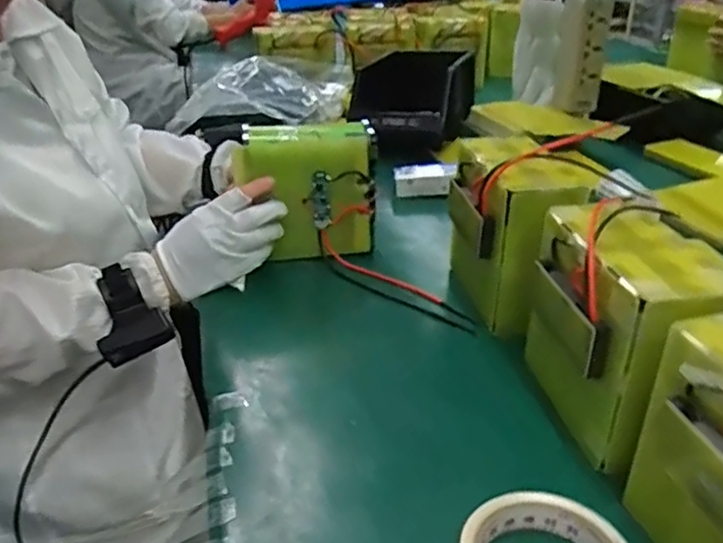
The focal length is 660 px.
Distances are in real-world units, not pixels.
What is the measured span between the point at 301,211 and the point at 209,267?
0.124m

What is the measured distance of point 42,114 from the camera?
0.655 meters

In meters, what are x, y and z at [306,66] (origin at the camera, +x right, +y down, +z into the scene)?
(-0.101, -0.376, 1.211)

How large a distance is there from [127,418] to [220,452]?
0.977ft

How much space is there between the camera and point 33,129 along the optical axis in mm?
648

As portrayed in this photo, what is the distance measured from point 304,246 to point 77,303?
0.820 ft

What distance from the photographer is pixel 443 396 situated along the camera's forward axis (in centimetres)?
54.4

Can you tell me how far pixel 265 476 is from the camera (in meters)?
0.470

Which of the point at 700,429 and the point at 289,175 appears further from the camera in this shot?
the point at 289,175

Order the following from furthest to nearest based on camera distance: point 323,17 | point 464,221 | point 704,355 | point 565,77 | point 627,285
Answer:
1. point 323,17
2. point 565,77
3. point 464,221
4. point 627,285
5. point 704,355

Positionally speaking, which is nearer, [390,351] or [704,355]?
[704,355]

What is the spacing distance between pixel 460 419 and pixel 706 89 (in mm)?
823

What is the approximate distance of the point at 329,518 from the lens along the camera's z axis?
431 mm

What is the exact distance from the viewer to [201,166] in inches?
32.76

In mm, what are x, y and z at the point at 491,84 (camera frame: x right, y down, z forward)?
(283, -408, 1450)

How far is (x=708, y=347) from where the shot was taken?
1.159ft

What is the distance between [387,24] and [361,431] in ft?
3.324

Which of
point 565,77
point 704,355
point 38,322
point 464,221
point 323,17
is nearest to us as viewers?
point 704,355

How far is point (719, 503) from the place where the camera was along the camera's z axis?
0.345 metres

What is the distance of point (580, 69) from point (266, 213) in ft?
2.031

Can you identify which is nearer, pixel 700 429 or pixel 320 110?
pixel 700 429

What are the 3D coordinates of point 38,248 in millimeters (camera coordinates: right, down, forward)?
(-305, -22, 613)

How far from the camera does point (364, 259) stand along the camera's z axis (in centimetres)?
76.4
